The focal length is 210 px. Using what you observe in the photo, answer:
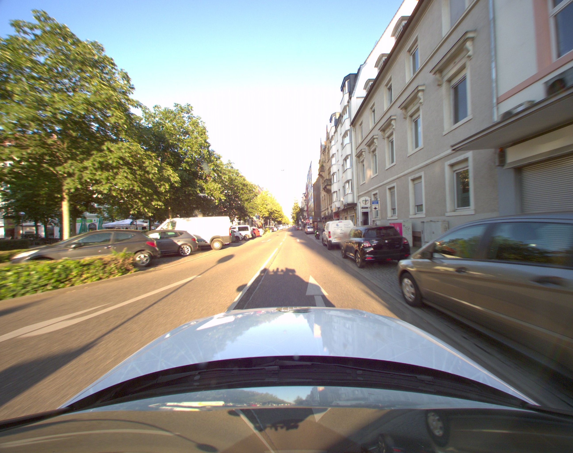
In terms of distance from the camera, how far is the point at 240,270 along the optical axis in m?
7.77

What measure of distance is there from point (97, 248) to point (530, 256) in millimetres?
10523

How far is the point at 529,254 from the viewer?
210cm

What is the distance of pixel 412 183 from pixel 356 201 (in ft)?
34.3

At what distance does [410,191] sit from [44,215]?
136 feet

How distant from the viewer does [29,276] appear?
16.5 feet

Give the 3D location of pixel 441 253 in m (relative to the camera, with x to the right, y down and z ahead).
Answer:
(2.32, 0.43, 3.29)

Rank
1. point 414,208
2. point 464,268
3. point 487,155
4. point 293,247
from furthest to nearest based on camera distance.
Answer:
1. point 293,247
2. point 414,208
3. point 487,155
4. point 464,268

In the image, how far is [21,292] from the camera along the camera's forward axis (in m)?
4.71

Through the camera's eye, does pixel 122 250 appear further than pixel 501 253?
Yes

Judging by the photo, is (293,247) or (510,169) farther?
(293,247)

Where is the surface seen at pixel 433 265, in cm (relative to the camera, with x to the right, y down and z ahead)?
(220, 61, 330)

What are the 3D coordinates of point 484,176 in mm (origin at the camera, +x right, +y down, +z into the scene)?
(6776, -1680, 7479)

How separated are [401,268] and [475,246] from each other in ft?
5.39

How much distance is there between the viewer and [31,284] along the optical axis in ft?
16.3

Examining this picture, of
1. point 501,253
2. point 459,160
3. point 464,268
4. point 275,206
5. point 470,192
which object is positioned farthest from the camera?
point 275,206

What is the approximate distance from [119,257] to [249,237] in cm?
1879

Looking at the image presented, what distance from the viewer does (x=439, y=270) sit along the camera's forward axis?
310 cm

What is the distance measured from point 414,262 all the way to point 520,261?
1.75m

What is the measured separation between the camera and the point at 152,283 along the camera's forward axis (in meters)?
6.03

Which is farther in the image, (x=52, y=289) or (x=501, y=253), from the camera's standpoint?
(x=52, y=289)

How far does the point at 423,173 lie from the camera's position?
35.9 ft

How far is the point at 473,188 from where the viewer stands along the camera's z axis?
795cm
